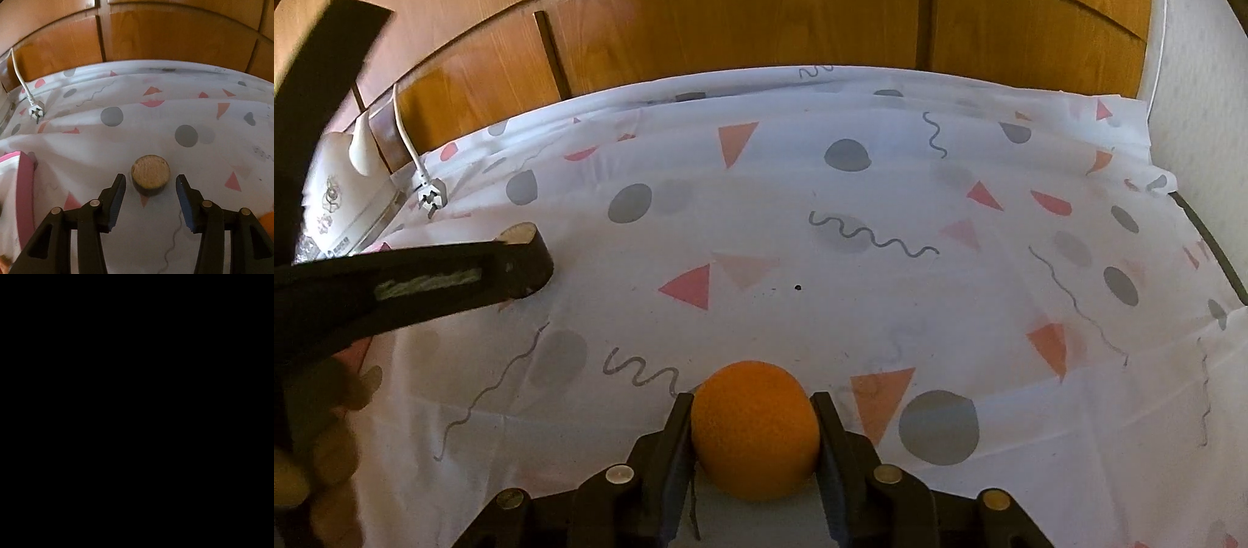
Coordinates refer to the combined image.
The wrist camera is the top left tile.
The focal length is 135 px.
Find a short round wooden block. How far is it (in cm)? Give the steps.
Position in the image: (151, 177)
Endpoints: (131, 178), (170, 171)
Size in pixels = √((170 - 131)² + (178 - 171)²) = 40 px
Physical size ≈ 3.4 cm
Distance from the camera = focal length · physical size / size in pixels = 135 · 3.4 / 40 = 11.5 cm
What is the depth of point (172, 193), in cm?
12.7
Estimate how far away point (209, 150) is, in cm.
15.8
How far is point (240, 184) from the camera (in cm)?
13.1
